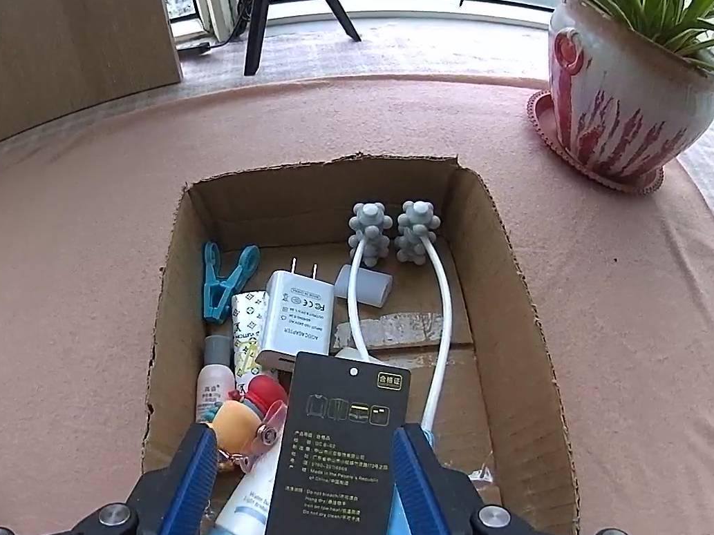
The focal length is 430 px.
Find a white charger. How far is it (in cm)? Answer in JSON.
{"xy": [296, 320], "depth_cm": 21.3}
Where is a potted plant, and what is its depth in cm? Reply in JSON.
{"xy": [626, 99], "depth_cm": 20.4}
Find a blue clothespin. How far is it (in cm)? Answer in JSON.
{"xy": [225, 286], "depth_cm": 24.3}
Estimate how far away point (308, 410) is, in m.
0.171
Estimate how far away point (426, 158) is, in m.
0.220
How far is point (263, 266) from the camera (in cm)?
26.7
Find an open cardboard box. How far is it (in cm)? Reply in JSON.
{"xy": [536, 342], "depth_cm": 16.9}
